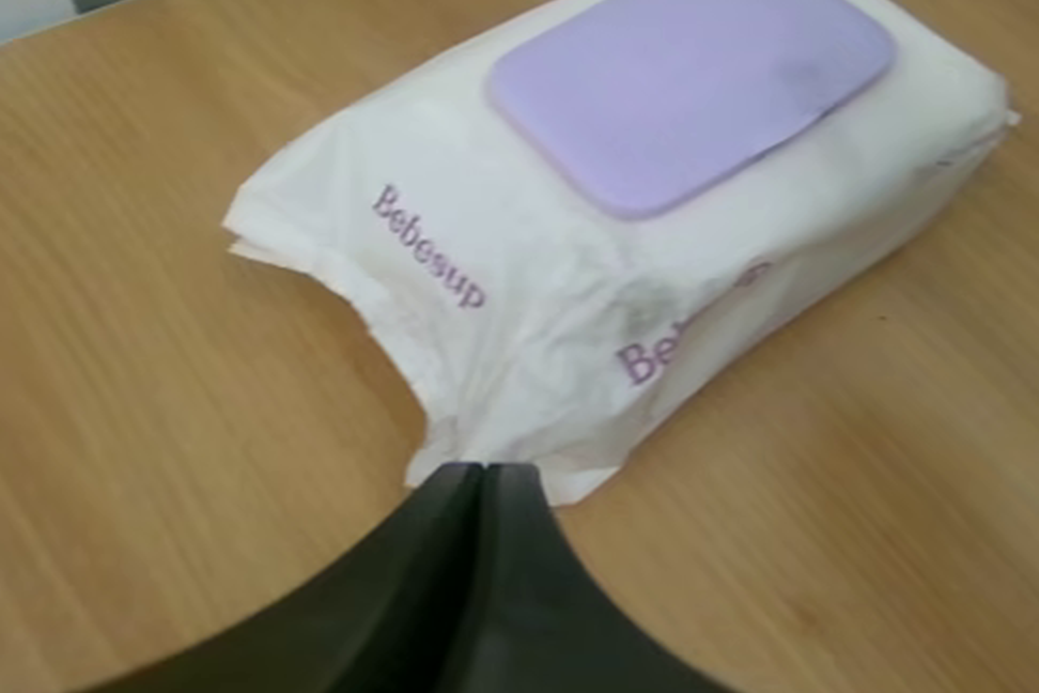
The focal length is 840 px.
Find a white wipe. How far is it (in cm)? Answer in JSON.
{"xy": [548, 326], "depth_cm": 20.3}
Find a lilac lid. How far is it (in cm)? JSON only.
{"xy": [653, 95], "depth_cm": 23.1}
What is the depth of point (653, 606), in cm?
24.0
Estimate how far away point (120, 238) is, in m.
0.283
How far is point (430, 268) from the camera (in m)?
0.219
